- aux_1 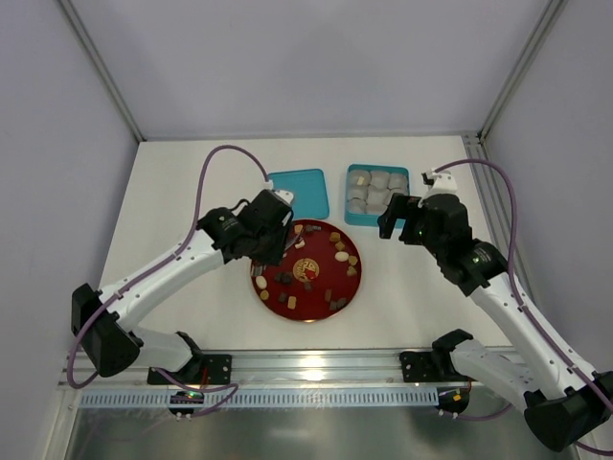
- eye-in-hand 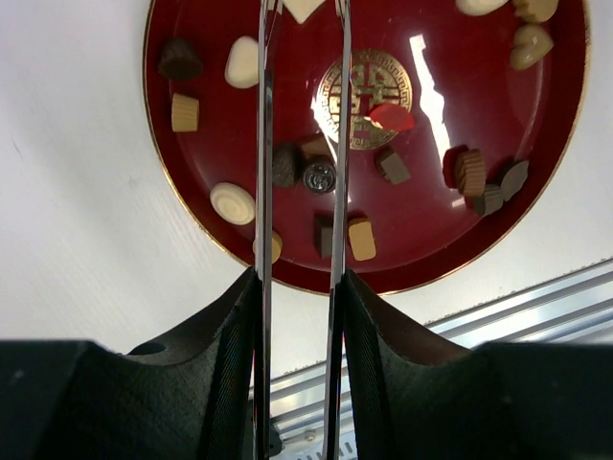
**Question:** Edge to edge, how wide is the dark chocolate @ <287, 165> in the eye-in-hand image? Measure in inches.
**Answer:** 0.8 inches

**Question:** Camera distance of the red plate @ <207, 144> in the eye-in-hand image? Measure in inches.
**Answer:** 11.0 inches

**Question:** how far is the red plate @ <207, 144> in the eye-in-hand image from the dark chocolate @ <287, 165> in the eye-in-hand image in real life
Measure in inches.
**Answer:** 2.5 inches

